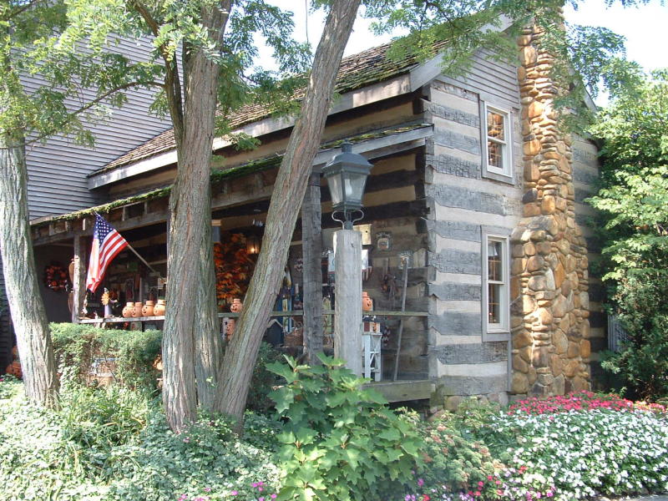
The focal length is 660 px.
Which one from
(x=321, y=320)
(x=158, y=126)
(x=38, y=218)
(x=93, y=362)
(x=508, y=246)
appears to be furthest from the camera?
(x=158, y=126)

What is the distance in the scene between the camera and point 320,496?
207 inches

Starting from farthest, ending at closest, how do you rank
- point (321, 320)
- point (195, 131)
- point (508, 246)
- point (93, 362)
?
point (508, 246), point (93, 362), point (321, 320), point (195, 131)

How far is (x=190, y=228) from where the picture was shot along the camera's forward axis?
250 inches

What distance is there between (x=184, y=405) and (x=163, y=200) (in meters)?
4.52

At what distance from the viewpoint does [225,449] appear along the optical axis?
6004mm

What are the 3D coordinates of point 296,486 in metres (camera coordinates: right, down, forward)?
(-0.30, 1.88, 5.25)

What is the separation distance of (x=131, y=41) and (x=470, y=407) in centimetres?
1223

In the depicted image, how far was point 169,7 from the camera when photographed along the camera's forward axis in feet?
20.0

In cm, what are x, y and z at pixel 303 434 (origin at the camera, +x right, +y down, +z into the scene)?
(-26, 155, 555)

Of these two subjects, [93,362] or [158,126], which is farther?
[158,126]

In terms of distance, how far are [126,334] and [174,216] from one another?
272 centimetres

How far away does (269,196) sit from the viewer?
27.3 feet

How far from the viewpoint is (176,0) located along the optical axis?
605cm

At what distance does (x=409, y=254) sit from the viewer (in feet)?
30.8

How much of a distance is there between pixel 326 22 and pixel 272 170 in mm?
2028

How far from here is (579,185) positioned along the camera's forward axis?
1230cm

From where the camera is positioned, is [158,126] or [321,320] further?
[158,126]

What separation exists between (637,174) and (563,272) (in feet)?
8.39

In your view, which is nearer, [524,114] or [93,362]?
[93,362]

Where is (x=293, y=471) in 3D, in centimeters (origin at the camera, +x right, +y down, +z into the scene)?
(-33, 179, 533)

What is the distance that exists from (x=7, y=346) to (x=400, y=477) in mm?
10639

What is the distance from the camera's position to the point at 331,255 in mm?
9617
